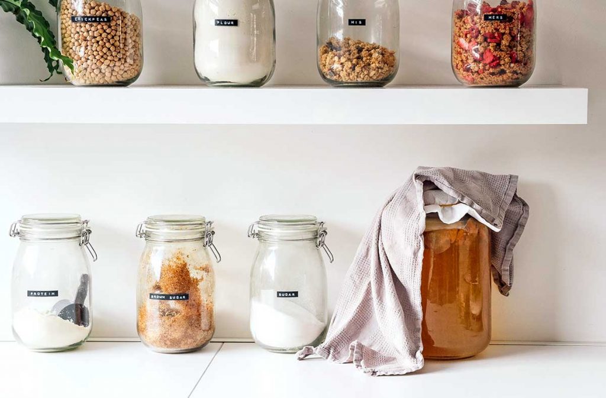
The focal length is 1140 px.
The real width of the jar with wire bail clasp seen at (52, 281) is roughly 0.4 feet.
Taking its longest dimension, the jar lid seen at (290, 229) measures about 0.4 feet.
Measured point to point, the black scoop seen at (78, 305) and the jar with wire bail clasp seen at (52, 281) are 0.2 feet apart.
